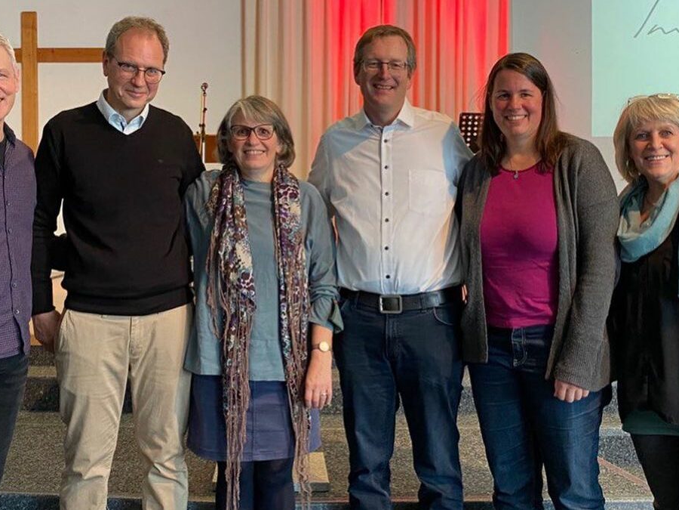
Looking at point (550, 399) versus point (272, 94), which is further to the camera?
point (272, 94)

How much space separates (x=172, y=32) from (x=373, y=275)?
142 inches

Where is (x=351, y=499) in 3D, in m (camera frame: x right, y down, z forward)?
(0.04, 0.71, 2.28)

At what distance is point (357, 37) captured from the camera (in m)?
5.14

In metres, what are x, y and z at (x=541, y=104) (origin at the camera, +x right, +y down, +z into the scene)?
(0.52, -0.39, 2.05)

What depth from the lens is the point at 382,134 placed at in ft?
7.41

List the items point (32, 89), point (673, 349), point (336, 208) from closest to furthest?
point (673, 349)
point (336, 208)
point (32, 89)

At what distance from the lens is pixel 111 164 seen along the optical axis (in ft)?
6.52

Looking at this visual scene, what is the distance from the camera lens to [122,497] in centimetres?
247

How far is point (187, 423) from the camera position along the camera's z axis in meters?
2.11

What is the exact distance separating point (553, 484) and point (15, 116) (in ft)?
14.9

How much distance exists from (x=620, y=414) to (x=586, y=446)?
0.41 ft

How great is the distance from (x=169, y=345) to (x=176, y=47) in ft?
12.0

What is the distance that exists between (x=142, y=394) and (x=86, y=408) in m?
0.15

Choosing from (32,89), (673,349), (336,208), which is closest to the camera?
(673,349)

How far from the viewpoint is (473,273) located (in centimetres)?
209

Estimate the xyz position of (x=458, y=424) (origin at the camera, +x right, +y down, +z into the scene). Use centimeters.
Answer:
(51, 73, 339)

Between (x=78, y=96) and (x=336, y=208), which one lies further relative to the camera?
(x=78, y=96)

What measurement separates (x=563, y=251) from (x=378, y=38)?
779 mm

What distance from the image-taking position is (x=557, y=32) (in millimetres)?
5061

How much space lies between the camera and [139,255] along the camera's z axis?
1989 millimetres

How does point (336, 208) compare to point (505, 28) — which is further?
point (505, 28)

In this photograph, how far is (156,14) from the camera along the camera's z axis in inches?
206
